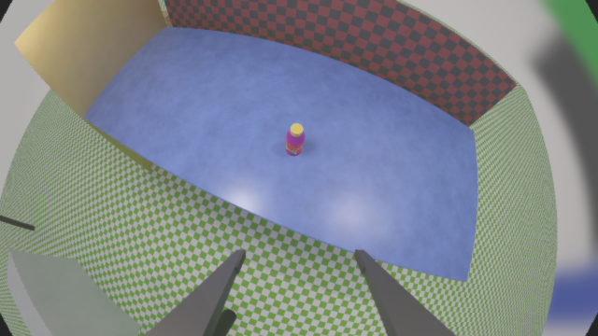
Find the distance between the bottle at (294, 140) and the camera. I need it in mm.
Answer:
About 498 mm.
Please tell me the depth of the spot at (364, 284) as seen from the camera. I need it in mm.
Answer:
About 1074 mm.
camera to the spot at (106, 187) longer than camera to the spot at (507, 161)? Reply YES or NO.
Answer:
NO.
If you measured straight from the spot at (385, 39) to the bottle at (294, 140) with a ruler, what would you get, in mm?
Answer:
About 553 mm.
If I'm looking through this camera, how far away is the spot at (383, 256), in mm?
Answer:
About 492 mm.
